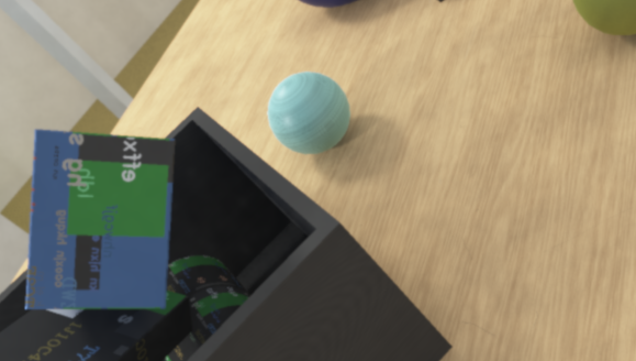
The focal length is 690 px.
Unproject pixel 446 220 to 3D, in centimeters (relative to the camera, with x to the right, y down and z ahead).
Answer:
(8.4, 2.6, 44.9)

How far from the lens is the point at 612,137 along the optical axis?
1.357 feet

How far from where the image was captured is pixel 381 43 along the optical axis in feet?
2.096

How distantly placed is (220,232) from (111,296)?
194 mm

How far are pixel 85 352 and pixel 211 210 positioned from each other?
16.3 cm

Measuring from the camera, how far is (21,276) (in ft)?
1.517

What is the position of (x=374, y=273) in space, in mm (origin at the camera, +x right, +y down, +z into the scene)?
(27, 45, 337)

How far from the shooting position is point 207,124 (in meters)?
0.454

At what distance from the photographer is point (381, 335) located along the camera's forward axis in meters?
0.354

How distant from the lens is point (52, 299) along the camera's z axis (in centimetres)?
31.4

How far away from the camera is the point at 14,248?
2.231 metres

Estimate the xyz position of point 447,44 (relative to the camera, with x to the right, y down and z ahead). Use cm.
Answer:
(10.9, -11.4, 57.7)

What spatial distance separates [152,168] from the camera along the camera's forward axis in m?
0.322

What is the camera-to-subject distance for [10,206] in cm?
271.4
